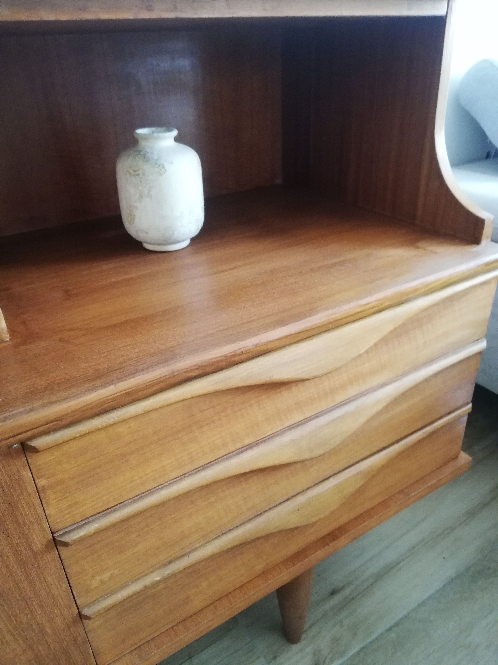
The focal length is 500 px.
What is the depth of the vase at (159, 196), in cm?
57.5
